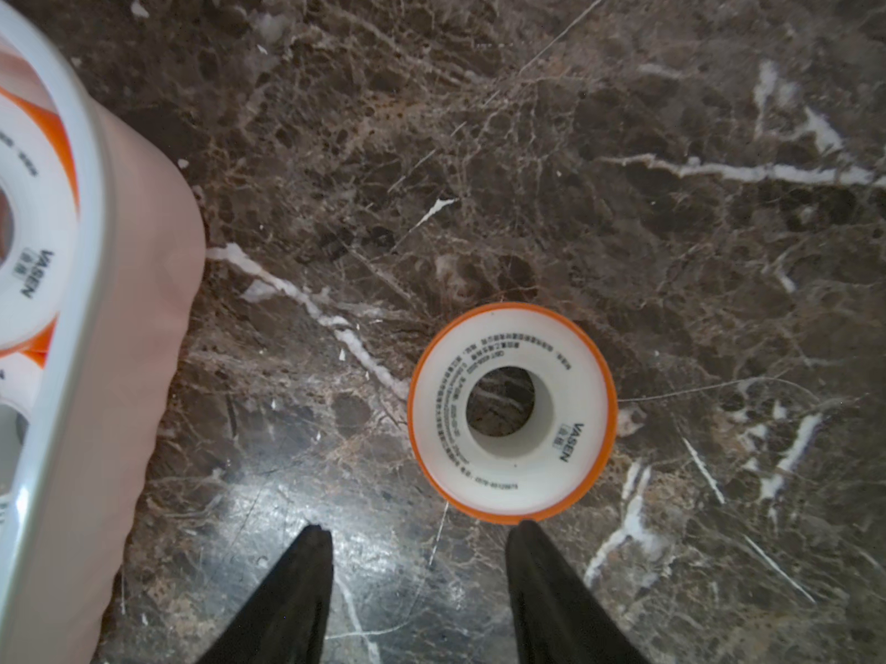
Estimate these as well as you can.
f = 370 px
Check whether the end effector's approach axis comes within 20 millimetres of the sealing tape spool @ <518, 476>. Yes or no?
no
What advance is still needed to bring the fingertips level with the sealing tape spool @ <518, 476>?
33 millimetres in the pointing direction.
